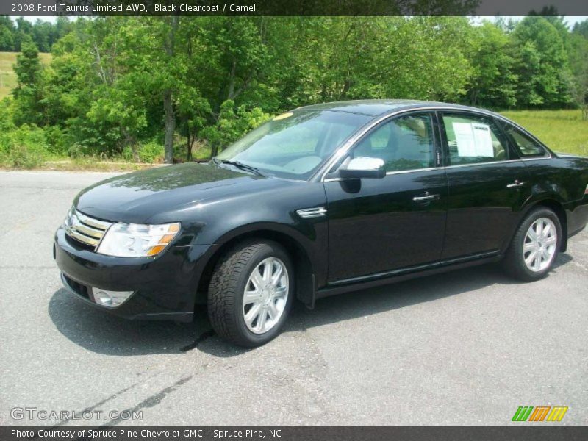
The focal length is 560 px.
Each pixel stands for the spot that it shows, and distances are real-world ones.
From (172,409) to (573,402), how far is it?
2.36m

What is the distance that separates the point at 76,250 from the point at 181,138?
28452mm

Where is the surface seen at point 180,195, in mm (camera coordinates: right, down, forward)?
(-778, -169, 3830)

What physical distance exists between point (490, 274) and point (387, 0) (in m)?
30.8

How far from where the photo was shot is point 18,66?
4484 cm

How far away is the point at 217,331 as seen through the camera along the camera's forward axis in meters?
3.80

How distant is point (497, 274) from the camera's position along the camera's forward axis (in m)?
5.80

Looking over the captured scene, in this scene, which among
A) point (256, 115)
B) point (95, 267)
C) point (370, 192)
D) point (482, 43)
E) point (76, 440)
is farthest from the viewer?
point (482, 43)

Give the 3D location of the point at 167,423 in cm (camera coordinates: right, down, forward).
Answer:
(-66, 107, 294)

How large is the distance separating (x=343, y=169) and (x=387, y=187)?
442 millimetres

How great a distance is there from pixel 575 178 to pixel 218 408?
179 inches

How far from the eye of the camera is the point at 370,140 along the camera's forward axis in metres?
4.50

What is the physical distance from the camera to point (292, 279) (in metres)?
4.13

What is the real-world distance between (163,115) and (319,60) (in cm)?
902

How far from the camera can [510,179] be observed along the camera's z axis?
5.21m

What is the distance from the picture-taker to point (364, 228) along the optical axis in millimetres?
4297

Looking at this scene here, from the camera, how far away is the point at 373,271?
4.46 metres

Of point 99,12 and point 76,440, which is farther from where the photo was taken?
point 99,12

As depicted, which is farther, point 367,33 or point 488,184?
point 367,33

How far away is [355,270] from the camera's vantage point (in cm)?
436

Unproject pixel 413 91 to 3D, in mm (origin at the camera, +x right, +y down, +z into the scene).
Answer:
(6767, -7309, 31672)

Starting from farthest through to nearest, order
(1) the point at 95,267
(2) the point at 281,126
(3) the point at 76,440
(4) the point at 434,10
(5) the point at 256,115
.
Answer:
(4) the point at 434,10 → (5) the point at 256,115 → (2) the point at 281,126 → (1) the point at 95,267 → (3) the point at 76,440

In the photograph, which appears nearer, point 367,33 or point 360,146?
point 360,146
